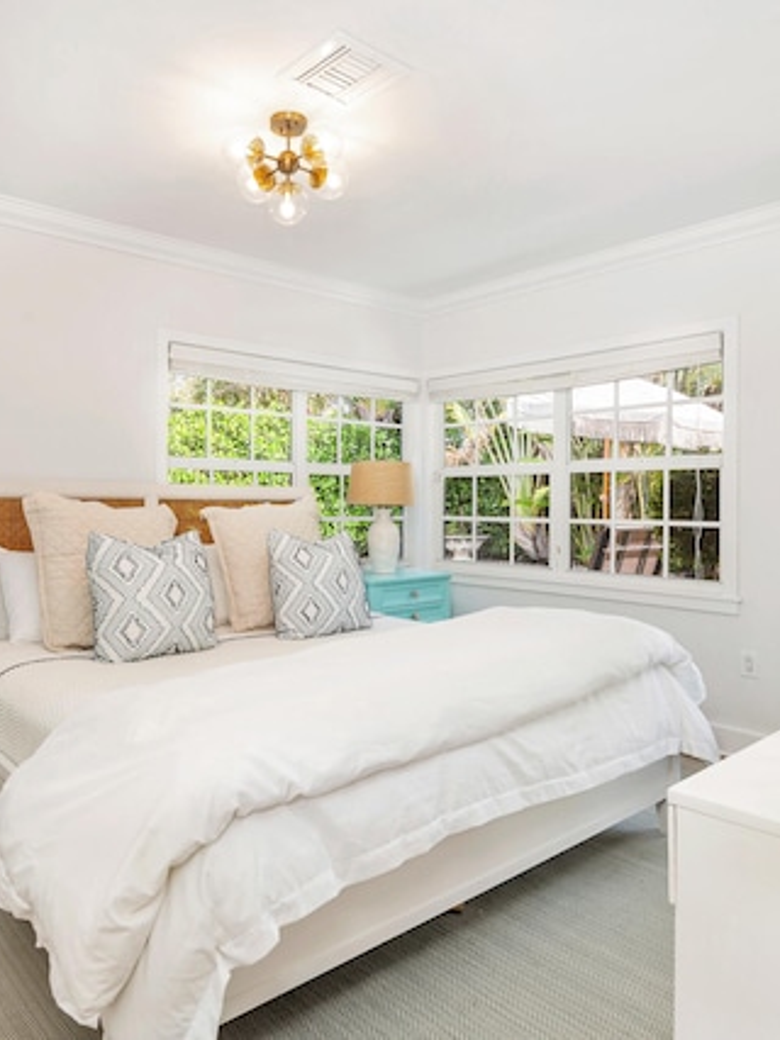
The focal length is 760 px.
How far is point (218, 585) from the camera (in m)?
3.154
